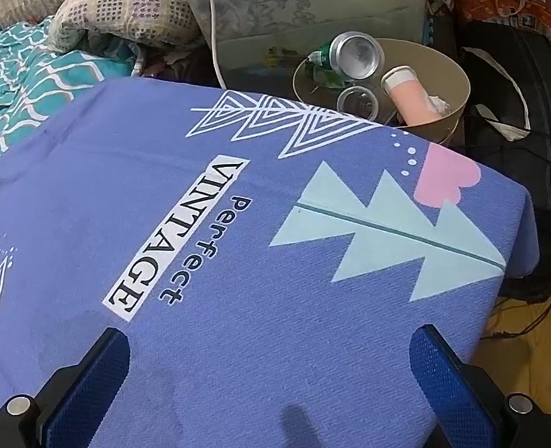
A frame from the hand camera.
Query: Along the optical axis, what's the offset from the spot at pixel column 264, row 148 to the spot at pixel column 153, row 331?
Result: -92 millimeters
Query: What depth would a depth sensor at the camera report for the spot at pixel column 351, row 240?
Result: 236 millimeters
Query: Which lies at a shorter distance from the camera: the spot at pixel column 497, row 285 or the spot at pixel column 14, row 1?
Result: the spot at pixel column 497, row 285
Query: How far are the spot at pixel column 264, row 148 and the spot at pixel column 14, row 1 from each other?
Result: 2027 millimeters
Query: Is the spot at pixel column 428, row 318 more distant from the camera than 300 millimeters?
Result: no
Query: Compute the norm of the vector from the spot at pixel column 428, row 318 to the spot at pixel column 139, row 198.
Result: 264 millimeters
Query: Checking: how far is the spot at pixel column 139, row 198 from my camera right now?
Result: 314 millimeters
